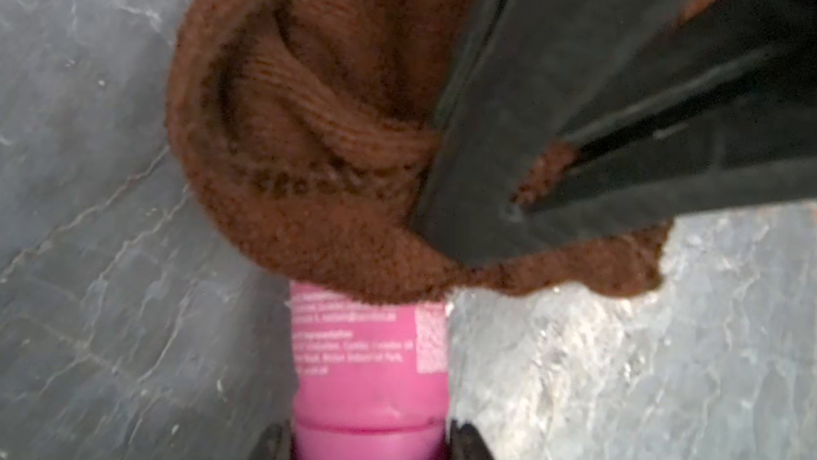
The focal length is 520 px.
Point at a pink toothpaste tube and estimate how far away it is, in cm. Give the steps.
Location: (369, 459)
Endpoints: (293, 441), (445, 441)
Size in the image = 445 - 293 = 152 px
True size ~ 2.5 cm
Distance from the camera = focal length * true size / size in the image = 520 * 2.5 / 152 = 8.6 cm
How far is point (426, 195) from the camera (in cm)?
8.1
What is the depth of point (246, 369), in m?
0.11
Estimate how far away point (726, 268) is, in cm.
12.5
